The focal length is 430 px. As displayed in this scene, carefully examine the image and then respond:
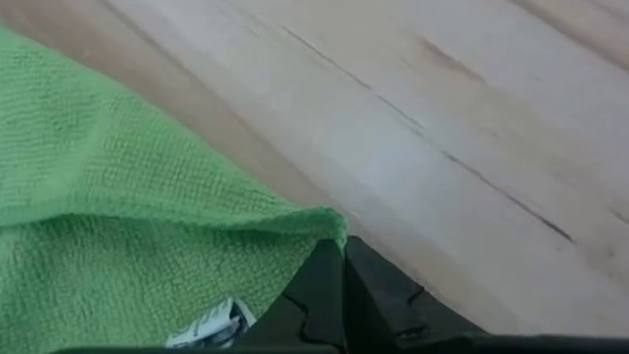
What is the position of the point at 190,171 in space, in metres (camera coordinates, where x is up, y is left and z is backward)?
(0.002, 0.035, -0.118)

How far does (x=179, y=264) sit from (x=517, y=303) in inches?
3.35

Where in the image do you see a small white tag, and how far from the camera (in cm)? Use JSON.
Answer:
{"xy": [208, 322], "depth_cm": 10.8}

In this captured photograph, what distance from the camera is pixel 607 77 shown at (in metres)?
0.112

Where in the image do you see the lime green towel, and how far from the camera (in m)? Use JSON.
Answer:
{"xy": [24, 206], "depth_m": 0.120}

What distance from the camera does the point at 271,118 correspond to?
0.122 metres

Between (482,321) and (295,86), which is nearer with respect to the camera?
(482,321)

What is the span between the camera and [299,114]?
121 millimetres

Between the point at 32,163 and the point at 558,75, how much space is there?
0.151 m

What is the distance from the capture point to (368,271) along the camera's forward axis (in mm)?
84

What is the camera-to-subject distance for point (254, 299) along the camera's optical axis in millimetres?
111

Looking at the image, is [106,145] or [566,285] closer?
[566,285]

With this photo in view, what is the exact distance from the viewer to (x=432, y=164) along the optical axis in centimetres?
11.2

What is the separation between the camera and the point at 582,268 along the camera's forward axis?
0.101 m

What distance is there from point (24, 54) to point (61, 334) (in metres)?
0.090

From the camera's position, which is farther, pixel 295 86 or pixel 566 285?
pixel 295 86

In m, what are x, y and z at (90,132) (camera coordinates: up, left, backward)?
(0.013, 0.068, -0.125)

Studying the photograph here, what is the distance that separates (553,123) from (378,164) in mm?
44

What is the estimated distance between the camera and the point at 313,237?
0.112 meters
